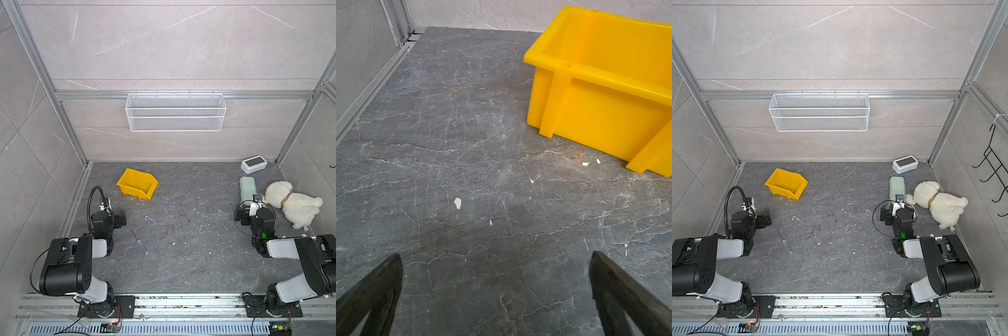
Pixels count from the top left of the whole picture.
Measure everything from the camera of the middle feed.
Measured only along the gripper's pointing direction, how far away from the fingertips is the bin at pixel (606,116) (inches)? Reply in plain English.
It's 4 in.

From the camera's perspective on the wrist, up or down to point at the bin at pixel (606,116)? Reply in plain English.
Up, in its own frame.

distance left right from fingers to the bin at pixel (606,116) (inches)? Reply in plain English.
It's 4 in to the right.

